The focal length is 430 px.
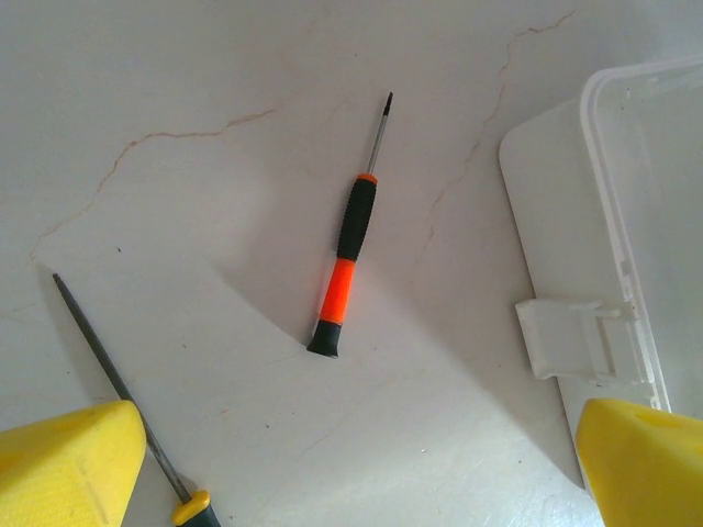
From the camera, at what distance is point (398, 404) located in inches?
9.20

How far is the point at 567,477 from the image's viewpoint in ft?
0.908

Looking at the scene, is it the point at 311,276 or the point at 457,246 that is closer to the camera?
the point at 311,276

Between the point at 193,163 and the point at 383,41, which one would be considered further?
the point at 383,41

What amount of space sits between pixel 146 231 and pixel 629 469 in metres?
0.189

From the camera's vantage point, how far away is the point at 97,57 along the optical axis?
7.35 inches

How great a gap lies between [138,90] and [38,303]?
10.1 cm

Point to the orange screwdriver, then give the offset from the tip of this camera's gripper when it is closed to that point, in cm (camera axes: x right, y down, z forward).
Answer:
[343,269], offset (-0.6, -3.2, 12.2)

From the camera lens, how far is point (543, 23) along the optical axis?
0.286 m

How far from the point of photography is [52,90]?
18.0 centimetres

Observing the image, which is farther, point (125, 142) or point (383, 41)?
point (383, 41)

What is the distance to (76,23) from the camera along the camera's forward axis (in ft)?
0.605

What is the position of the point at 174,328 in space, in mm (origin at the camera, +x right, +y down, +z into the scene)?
(-80, 30, 194)

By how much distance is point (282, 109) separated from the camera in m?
0.217

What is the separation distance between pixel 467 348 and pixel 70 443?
214 mm

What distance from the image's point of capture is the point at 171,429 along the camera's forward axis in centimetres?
19.1

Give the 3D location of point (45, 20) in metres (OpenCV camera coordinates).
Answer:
(-0.129, -0.102, 0.180)

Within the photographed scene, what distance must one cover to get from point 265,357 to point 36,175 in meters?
0.125
